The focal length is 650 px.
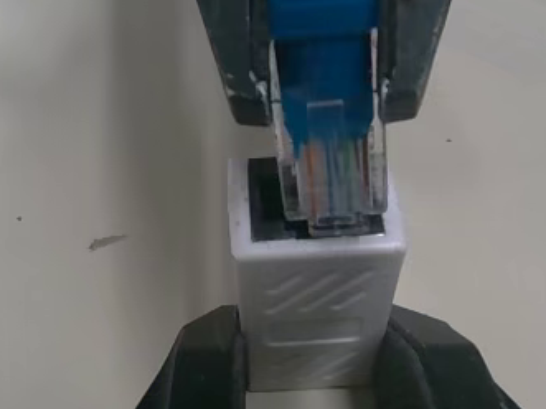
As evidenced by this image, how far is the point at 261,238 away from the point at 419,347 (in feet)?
0.077

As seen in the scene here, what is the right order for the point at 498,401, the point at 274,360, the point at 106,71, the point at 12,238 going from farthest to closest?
the point at 106,71 > the point at 12,238 > the point at 274,360 > the point at 498,401

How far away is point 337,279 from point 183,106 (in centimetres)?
8.3

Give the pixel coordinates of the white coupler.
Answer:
(317, 302)

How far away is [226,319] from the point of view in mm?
87

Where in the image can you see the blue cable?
(327, 145)

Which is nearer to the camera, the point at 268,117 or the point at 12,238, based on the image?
the point at 268,117

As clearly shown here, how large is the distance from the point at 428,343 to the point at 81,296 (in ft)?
0.206

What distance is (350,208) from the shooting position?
7.4 centimetres

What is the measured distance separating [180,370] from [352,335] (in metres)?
0.025

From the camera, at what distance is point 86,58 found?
0.532ft

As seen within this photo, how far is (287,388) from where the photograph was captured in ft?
0.320

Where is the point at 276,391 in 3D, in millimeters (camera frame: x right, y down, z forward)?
(1, 29, 98)

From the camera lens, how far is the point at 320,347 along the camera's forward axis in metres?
0.089

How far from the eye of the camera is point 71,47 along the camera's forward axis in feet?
0.543

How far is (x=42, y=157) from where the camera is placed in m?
0.139

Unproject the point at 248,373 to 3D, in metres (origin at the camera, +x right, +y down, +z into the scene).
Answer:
(-0.004, 0.025, 0.094)

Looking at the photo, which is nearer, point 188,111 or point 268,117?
point 268,117

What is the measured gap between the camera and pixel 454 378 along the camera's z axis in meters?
0.072
